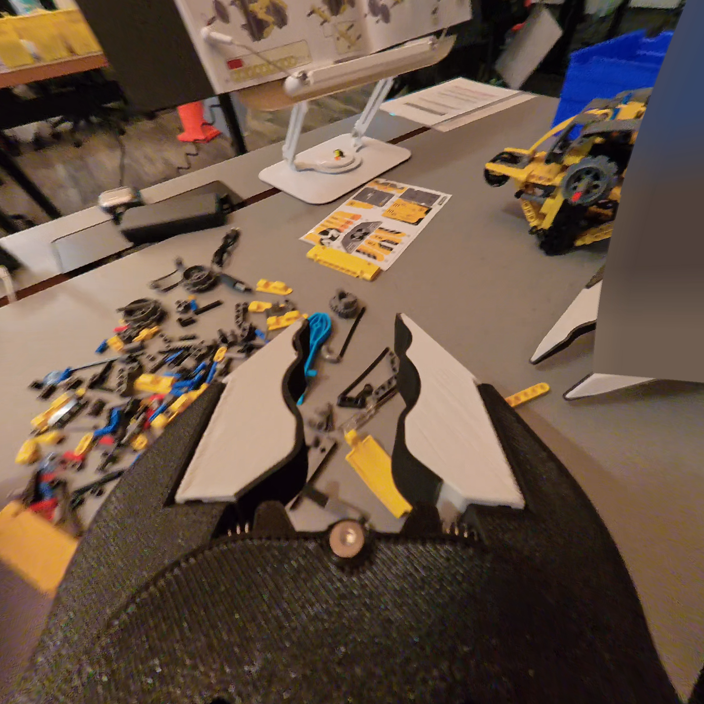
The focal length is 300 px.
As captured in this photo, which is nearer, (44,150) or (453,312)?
(453,312)

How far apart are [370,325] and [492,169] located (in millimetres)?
217

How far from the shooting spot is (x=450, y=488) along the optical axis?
6.4 centimetres

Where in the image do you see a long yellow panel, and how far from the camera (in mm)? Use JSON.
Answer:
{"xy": [343, 263], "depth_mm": 339}

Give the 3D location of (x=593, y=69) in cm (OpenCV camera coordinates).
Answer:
(35.2, -41.2, 43.1)

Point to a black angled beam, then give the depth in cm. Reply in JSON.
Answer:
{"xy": [369, 384], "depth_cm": 24.2}

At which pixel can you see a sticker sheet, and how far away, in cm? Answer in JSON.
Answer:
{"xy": [377, 224], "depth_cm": 39.4}

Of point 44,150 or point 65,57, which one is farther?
point 44,150

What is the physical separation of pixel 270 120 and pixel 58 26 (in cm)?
210.6

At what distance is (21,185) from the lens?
1.321 metres

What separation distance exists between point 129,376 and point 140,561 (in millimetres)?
264

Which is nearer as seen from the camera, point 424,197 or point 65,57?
point 424,197

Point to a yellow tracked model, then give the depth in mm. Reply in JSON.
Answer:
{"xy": [564, 190], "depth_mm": 268}

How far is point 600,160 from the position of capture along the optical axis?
24.4 cm

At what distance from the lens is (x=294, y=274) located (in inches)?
13.52

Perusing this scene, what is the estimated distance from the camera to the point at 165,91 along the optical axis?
0.273m

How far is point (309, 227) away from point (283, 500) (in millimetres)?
386

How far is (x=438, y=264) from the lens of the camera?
0.339 metres

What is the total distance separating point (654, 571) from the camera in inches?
6.67

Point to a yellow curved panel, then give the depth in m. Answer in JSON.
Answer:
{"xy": [377, 472], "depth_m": 0.208}

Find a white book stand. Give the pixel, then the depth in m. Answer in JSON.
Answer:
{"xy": [335, 171], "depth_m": 0.475}

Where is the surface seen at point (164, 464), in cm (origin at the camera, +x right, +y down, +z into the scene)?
(-4.4, 2.6, 6.9)

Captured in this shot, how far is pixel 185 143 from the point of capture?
2577 mm
